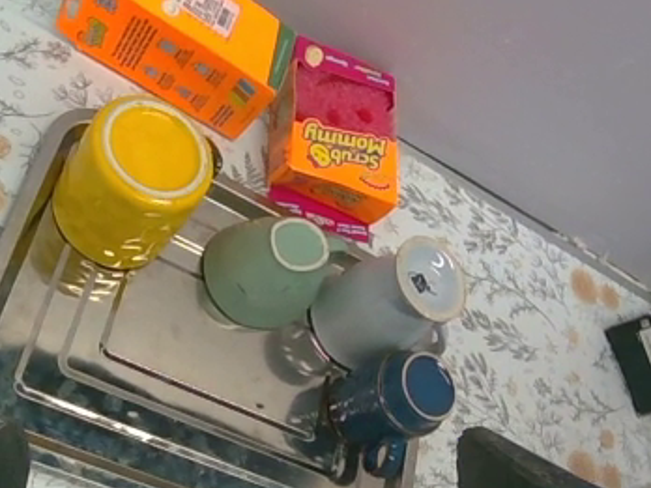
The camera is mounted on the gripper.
Q: Suppose the robot picks up the green mug at (264, 264), then the yellow mug at (139, 171). Which way does its hand move between the picks, right or left?
A: left
Q: Seen from the camera, does reaching the green mug at (264, 264) from its left put the hand between the blue mug at (397, 395) and the green mug at (264, 264)?
A: no
Q: If the arms must not cross, with one working from the image's left and the other from its right, which object goes to the left arm, the blue mug at (397, 395) or the yellow mug at (139, 171)?
A: the yellow mug
